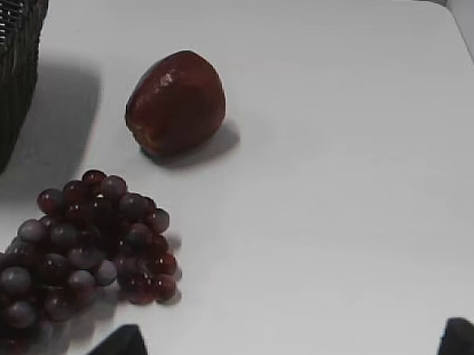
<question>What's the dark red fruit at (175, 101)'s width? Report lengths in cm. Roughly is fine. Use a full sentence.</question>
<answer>Edge to edge, the dark red fruit at (175, 101) spans 9 cm.</answer>
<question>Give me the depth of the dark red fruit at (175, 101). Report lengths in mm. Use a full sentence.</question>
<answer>Looking through the camera, the dark red fruit at (175, 101) is about 452 mm away.</answer>
